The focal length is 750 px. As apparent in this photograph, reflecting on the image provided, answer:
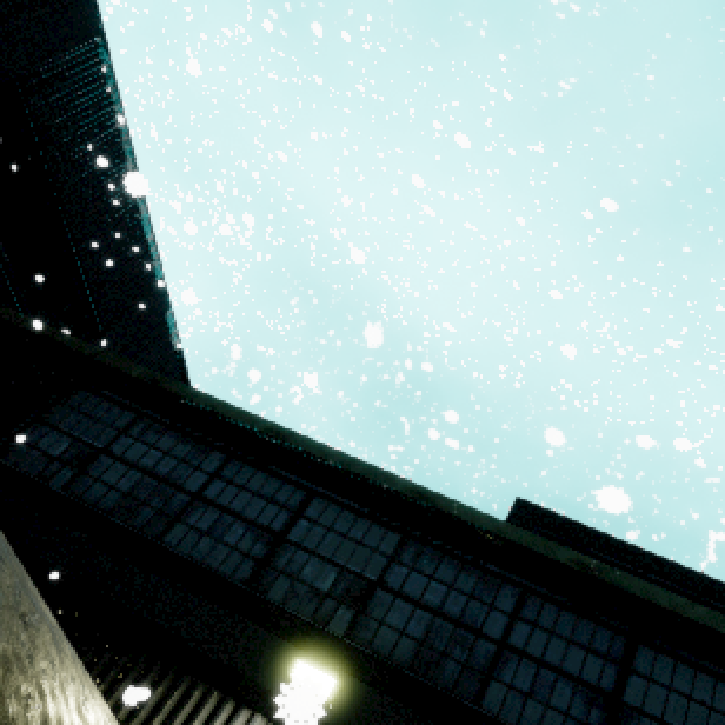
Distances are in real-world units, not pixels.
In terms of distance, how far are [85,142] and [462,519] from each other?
13962 mm

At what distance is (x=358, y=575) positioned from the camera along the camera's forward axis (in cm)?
831

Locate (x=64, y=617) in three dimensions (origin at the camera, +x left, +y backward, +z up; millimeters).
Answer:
(2988, -7913, -2590)

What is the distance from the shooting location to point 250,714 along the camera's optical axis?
23.5 ft

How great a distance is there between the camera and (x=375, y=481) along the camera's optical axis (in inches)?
350

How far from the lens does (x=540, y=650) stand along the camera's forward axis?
766 centimetres

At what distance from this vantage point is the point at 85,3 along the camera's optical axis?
53.6 ft

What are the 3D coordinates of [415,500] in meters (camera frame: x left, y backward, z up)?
(-0.65, -8.71, -1.58)

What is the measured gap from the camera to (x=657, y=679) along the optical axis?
7413mm

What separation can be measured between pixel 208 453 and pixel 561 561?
4.45m

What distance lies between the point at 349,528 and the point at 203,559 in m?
1.65

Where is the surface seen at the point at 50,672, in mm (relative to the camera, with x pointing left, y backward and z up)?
(1147, -2907, -1151)

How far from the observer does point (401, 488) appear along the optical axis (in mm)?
8784

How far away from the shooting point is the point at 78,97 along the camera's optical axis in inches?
681

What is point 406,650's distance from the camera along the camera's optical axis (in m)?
7.70

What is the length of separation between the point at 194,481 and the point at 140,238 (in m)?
13.0
